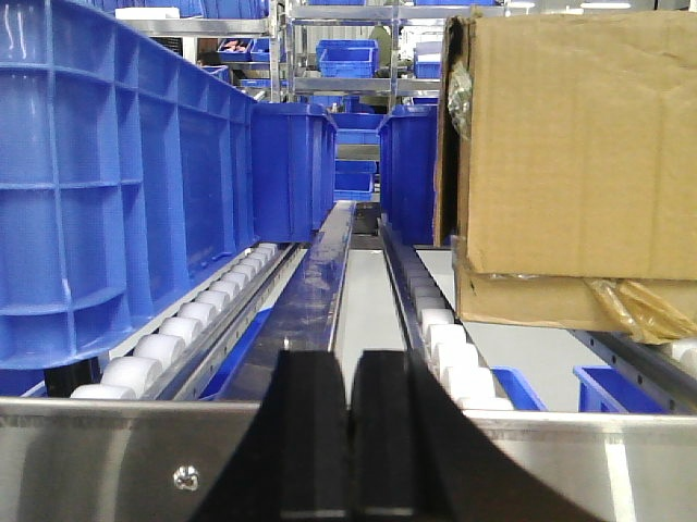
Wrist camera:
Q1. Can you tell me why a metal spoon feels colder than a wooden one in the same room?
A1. Metal conducts heat away from your hand faster than wood does.

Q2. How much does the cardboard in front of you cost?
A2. Can't tell from a photo

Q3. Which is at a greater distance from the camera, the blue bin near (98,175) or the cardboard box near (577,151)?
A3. The cardboard box

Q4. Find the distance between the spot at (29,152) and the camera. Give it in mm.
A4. 229 mm

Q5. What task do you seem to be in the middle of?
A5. Perhaps handling containers on roller racks

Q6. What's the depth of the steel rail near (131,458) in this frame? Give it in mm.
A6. 197 mm

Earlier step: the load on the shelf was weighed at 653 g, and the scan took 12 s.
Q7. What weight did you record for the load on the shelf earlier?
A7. 653 g

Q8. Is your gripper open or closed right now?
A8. It looks closed

